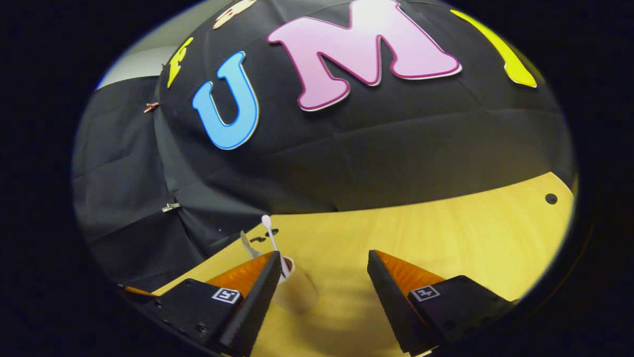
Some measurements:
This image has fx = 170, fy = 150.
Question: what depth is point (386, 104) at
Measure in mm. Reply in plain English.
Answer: 298 millimetres, roughly.

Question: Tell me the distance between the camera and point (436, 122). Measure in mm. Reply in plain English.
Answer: Looks like 270 millimetres.

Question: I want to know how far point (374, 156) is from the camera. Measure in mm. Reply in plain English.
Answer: Estimated at 372 millimetres.

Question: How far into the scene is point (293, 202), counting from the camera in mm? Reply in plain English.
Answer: Somewhere near 555 millimetres.

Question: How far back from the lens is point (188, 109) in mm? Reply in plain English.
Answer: Somewhere near 511 millimetres.

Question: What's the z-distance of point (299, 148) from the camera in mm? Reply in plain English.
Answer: I'd say 433 millimetres.

